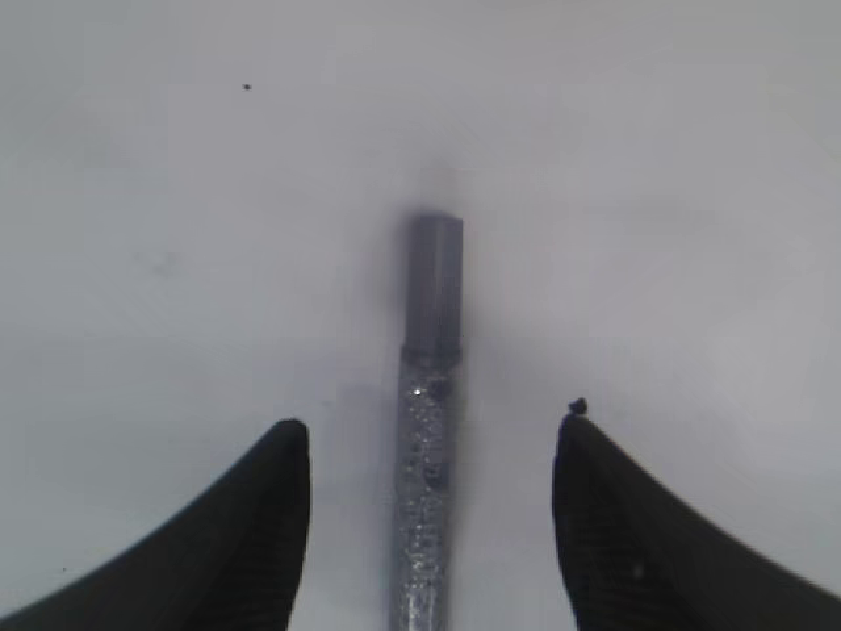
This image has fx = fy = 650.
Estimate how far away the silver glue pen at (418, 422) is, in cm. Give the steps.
Real span ≈ 1.3 cm
Edge pixels: (397, 421), (456, 424)
Span in pixels = √((456 - 397)² + (424 - 421)²) = 59 px
Distance = focal length · real span / span in pixels = 650 · 1.3 / 59 = 14.3 cm
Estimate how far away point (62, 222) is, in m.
0.139
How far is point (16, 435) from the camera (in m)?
0.148
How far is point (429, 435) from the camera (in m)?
0.139
